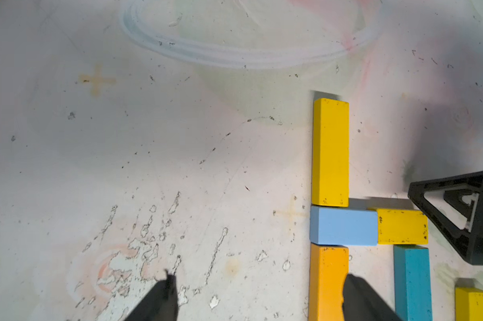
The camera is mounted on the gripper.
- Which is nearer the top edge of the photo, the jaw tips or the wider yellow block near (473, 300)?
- the jaw tips
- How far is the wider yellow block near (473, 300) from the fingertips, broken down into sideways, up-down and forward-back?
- 21.0 cm right, 17.1 cm down, 10.1 cm forward
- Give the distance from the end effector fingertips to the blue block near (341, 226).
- 15.3 cm
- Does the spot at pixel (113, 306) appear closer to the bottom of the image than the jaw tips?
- yes
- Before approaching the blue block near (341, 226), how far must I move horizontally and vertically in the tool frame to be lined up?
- 6.9 cm right, 8.5 cm down
